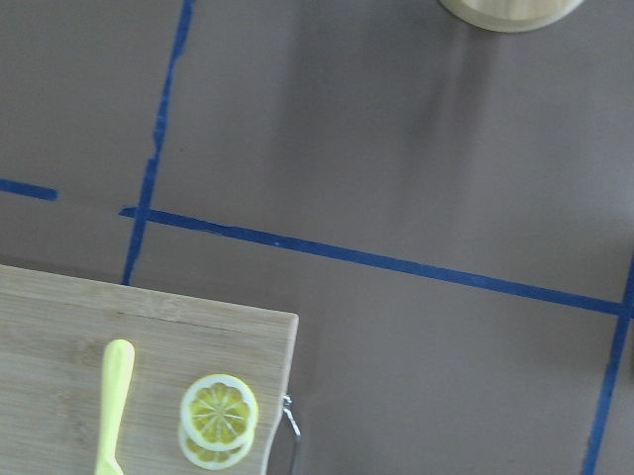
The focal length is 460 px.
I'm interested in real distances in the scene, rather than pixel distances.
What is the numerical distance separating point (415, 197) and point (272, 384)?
18.7cm

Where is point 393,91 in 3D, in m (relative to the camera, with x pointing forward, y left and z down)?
(0.371, -0.061, -0.117)

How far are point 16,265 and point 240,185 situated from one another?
197 millimetres

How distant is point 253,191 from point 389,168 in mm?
113

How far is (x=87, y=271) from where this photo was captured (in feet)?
1.24

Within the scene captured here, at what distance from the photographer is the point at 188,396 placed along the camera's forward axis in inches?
13.81

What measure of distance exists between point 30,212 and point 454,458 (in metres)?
0.40

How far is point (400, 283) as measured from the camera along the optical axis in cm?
37.3

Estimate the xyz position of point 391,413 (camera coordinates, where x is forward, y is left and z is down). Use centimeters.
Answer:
(37.4, -6.0, 14.5)

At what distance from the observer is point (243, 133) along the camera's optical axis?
0.37m

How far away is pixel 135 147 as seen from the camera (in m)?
0.38

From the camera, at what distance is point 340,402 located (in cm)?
37.4

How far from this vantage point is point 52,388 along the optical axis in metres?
0.36

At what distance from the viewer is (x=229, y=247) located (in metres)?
0.38

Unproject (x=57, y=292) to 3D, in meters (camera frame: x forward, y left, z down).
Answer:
(0.360, 0.205, 0.044)

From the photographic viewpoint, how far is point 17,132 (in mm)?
377

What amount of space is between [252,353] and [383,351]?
0.349 feet

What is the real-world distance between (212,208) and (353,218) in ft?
0.38
